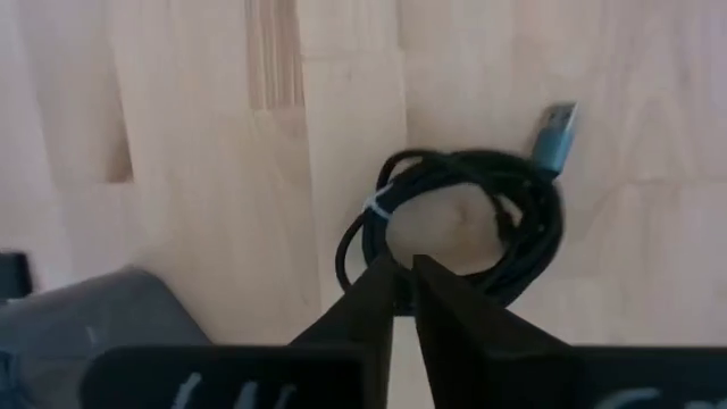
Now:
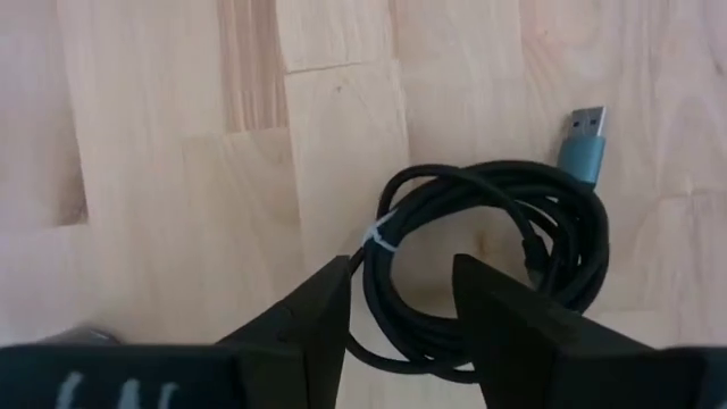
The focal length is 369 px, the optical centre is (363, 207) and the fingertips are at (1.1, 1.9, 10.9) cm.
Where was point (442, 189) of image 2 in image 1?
[430, 170]
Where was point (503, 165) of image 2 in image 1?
[482, 153]
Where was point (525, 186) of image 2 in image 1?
[499, 171]
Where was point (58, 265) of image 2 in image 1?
[108, 215]
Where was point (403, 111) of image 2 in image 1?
[404, 98]
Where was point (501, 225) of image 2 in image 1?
[480, 199]
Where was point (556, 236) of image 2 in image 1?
[522, 212]
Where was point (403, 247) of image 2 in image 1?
[396, 213]
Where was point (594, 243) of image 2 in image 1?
[551, 219]
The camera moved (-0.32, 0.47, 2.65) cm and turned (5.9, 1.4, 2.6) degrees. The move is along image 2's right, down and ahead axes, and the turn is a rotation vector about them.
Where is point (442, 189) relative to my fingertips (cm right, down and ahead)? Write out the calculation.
Match in image 1: (430, 170)
Lens distortion: small
Without the rotation = (430, 170) rotated by (-5.9, -1.4, -2.6) degrees = (420, 205)
Disparity in x = 420 - 442 = -22 px
Pixels from centre = 420 - 363 = 57 px
Depth = (focal length × move right - pixels from centre × move ahead) / disparity = (369 × (-0.32) - 57 × 2.65) / (-22) = (-118.08 - 151.05) / (-22) = -269.13 / (-22) = 12.2 cm
Right of the camera = (x - centre x) × depth / focal length = (442 - 363) × 12.2 / 369 = 2.6 cm
Down from the camera = (y - centre y) × depth / focal length = (189 - 207) × 12.2 / 369 = -0.6 cm
From the fingertips = (right, down, depth) - fingertips = (2.6, -0.6, 12.2) - (1.1, 1.9, 10.9) = (1.5, -2.5, 1.3) cm
If I closed now, would that point be between the fingertips? no
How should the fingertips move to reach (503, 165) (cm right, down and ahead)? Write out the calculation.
Match in image 1: (482, 153)
Lens distortion: small
Without the rotation = (482, 153) rotated by (-5.9, -1.4, -2.6) degrees = (469, 187)
Disparity in x = 469 - 503 = -34 px
Pixels from centre = 469 - 363 = 106 px
Depth = (focal length × move right - pixels from centre × move ahead) / disparity = (369 × (-0.32) - 106 × 2.65) / (-34) = (-118.08 - 280.9) / (-34) = -398.98 / (-34) = 11.7 cm
Right of the camera = (x - centre x) × depth / focal length = (503 - 363) × 11.7 / 369 = 4.4 cm
Down from the camera = (y - centre y) × depth / focal length = (165 - 207) × 11.7 / 369 = -1.3 cm
From the fingertips = (right, down, depth) - fingertips = (4.4, -1.3, 11.7) - (1.1, 1.9, 10.9) = (3.3, -3.2, 0.8) cm
If I closed now, would that point be between the fingertips? no
